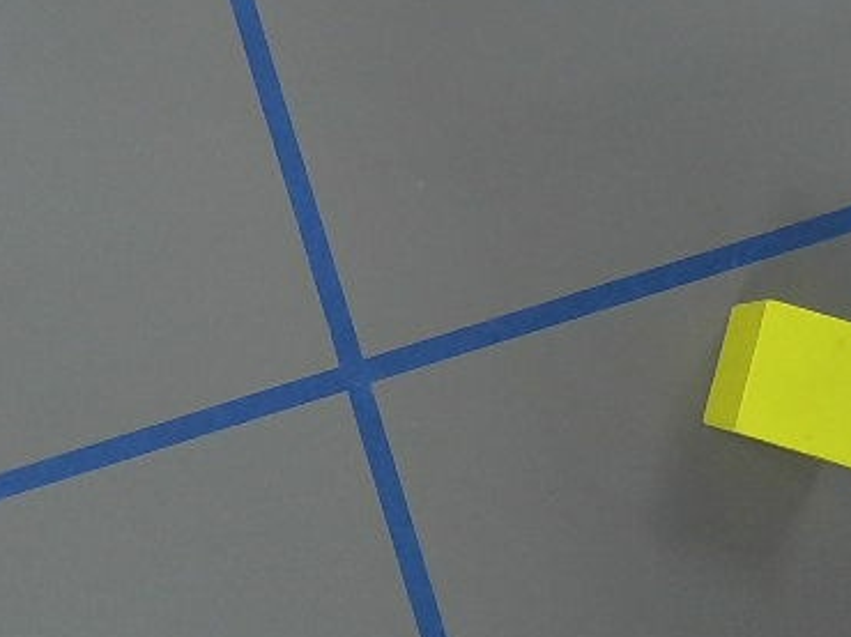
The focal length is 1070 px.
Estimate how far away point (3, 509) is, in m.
0.432
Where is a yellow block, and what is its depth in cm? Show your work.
Pixel: (803, 378)
Edges: (786, 446), (823, 316)
Apparent span = √((823 - 786)² + (446 - 316)²) = 135 px
Real span ≈ 4.7 cm
Distance from the camera = focal length · real span / apparent span = 1070 · 4.7 / 135 = 37.3 cm
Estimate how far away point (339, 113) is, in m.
0.444
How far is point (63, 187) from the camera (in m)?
0.448
